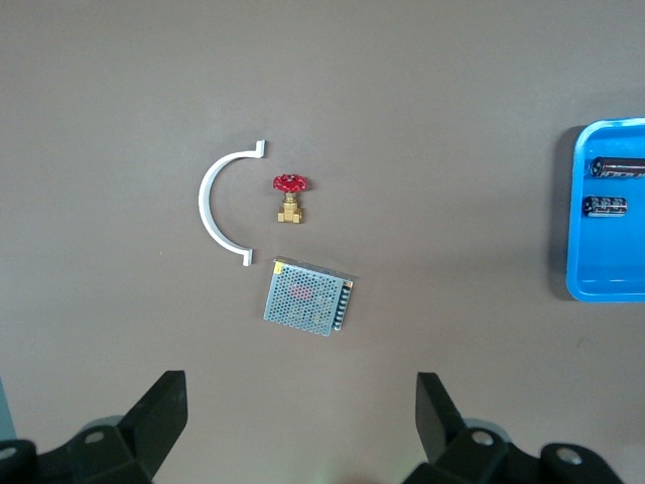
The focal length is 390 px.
how far between the spot at pixel column 344, row 329 and the spot at pixel column 143, row 50
[millimeters] Number only. Answer: 547
Report the depth value at the spot at pixel column 402, row 296. [millimeters] Number only. Answer: 638
depth from camera for the spot at pixel column 143, row 50
[millimeters] Number only. Answer: 604
How far does the spot at pixel column 572, row 242 lie from the point of view of this shot (millimeters)? Number only. Answer: 562
Is the gap between the camera and the spot at pixel column 488, row 202 smaller than 500 mm? Reply YES or NO. Answer: NO.
The spot at pixel column 184, row 35 vs the spot at pixel column 319, row 405: is the first one farther from the camera? Reply YES or NO. Answer: NO.
Please report the distance between the lens and the spot at pixel column 344, row 329. [millimeters] Number only. Answer: 658
What is the distance between the spot at pixel column 184, row 35 and the spot at pixel column 488, row 202, measured point to point (millimeters)? Number only. Answer: 531
